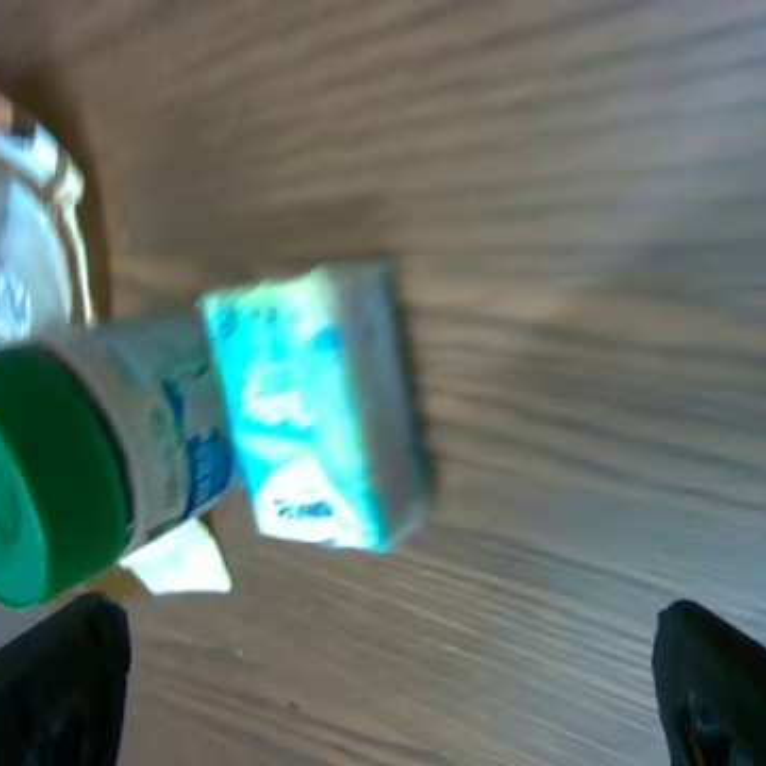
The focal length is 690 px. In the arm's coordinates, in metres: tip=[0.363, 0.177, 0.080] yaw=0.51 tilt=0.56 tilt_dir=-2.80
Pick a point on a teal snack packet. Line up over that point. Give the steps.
Teal snack packet: at (301, 330)
Where the gripper would land: (601, 422)
Offset right in the image ≈ -0.067 m
Offset up in the image ≈ 0.019 m
Image right, in the arm's axes = (cos(yaw), sin(yaw)) = (cos(0.51), sin(0.51)) = (0.873, 0.488)
Image up, in the arm's axes = (-sin(yaw), cos(yaw)) = (-0.488, 0.873)
Move = offset right · image right + offset up · image up = -0.067 · (0.873, 0.488) + 0.019 · (-0.488, 0.873) = (-0.068, -0.016) m
New position = tip + move = (0.363, 0.177) + (-0.068, -0.016) = (0.295, 0.161) m
Distance to move = √((-0.068)² + (-0.016)²) = 0.070 m
Already lined up (within 0.02 m)? 0.070 ≥ 0.02, so no
